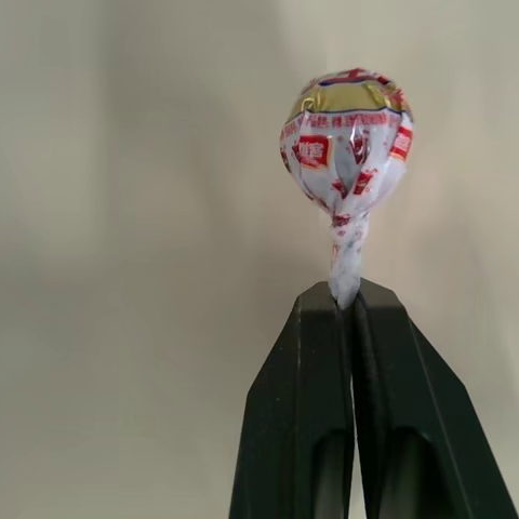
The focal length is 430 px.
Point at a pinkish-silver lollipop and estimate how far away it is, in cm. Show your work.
Position in the image: (345, 134)
Endpoints: (282, 157), (382, 198)
Span in the image = √((382 - 282)² + (198 - 157)²) = 108 px
Real span ≈ 2.1 cm
Depth = focal length · real span / span in the image = 430 · 2.1 / 108 = 8.4 cm
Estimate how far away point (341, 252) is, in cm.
8.3
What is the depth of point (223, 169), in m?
0.107
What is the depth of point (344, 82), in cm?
8.1
